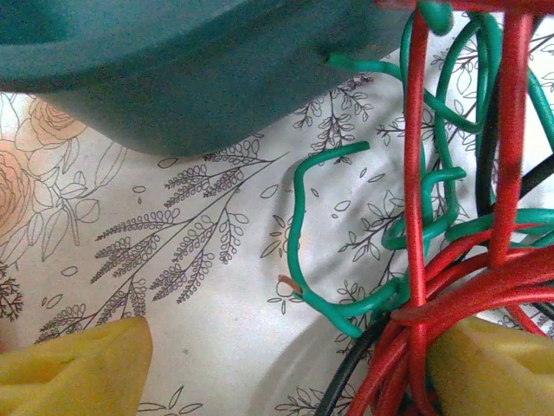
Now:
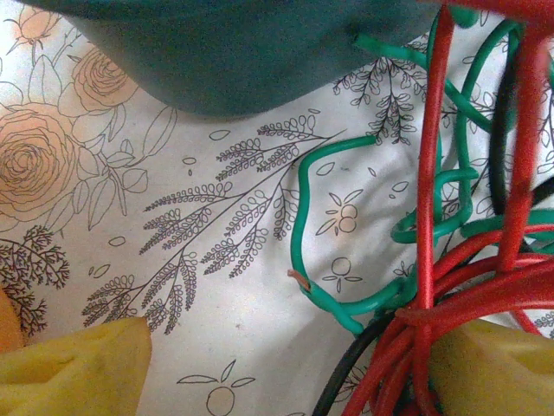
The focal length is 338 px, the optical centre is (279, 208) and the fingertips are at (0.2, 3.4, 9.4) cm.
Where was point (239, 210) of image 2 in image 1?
[186, 235]
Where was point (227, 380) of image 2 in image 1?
[174, 407]
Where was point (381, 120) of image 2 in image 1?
[323, 141]
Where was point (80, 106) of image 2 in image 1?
[36, 140]
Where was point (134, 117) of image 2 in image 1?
[87, 149]
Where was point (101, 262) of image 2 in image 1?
[54, 292]
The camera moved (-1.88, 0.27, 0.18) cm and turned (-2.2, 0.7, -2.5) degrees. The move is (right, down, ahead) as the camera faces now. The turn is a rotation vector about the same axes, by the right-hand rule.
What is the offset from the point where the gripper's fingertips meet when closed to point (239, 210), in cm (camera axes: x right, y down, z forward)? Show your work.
Same point in image 1: (186, 235)
Lens distortion: small
Without the rotation = (186, 235) rotated by (2.2, -0.7, 2.5) degrees = (181, 218)
Parallax in x = 181 − 239 = -58 px
Pixels from centre = 181 − 279 = -98 px
Depth = (focal length × move right − pixels from centre × move ahead) ÷ parallax = (338 × (-1.88) − (-98) × 0.18) ÷ (-58) = (-635.44 − (-17.64)) ÷ (-58) = -617.8 ÷ (-58) = 10.7 cm
Right of the camera = (x − centre x) × depth ÷ focal length = (239 − 279) × 10.7 ÷ 338 = -1.3 cm
Down from the camera = (y − centre y) × depth ÷ focal length = (210 − 208) × 10.7 ÷ 338 = 0.1 cm
From the fingertips = (right, down, depth) − fingertips = (-1.3, 0.1, 10.7) − (0.2, 3.4, 9.4) = (-1.5, -3.3, 1.3) cm
Between the fingers? no
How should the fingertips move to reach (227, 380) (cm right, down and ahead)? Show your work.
Same point in image 1: (174, 407)
Lens distortion: small
Without the rotation = (174, 407) rotated by (2.2, -0.7, 2.5) degrees = (164, 386)
Parallax in x = 164 − 227 = -63 px
Pixels from centre = 164 − 279 = -115 px
Depth = (focal length × move right − pixels from centre × move ahead) ÷ parallax = (338 × (-1.88) − (-115) × 0.18) ÷ (-63) = (-635.44 − (-20.7)) ÷ (-63) = -614.74 ÷ (-63) = 9.8 cm
Right of the camera = (x − centre x) × depth ÷ focal length = (227 − 279) × 9.8 ÷ 338 = -1.5 cm
Down from the camera = (y − centre y) × depth ÷ focal length = (380 − 208) × 9.8 ÷ 338 = 5.0 cm
From the fingertips = (right, down, depth) − fingertips = (-1.5, 5.0, 9.8) − (0.2, 3.4, 9.4) = (-1.7, 1.6, 0.4) cm
Between the fingers? maybe
